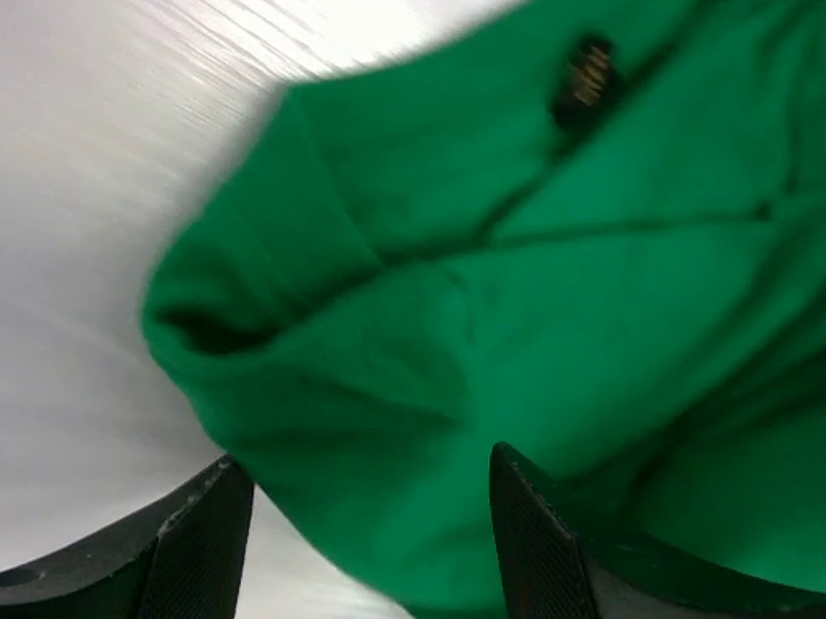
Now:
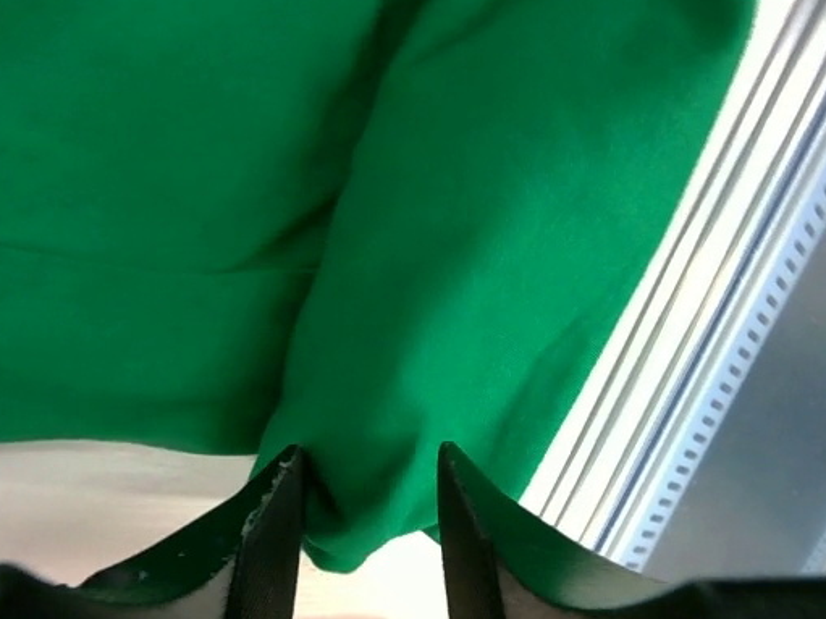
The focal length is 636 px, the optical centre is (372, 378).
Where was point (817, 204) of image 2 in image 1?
out of view
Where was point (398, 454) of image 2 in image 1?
moved
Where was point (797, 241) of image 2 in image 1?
out of view
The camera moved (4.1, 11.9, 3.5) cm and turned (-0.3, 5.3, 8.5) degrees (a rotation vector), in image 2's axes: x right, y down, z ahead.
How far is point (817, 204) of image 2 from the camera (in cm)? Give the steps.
In image 1: out of view, so can't triangulate
Estimated depth ≈ 34.7 cm
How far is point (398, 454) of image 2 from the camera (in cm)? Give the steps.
In image 1: it moved, so can't triangulate
Estimated depth ≈ 15.2 cm
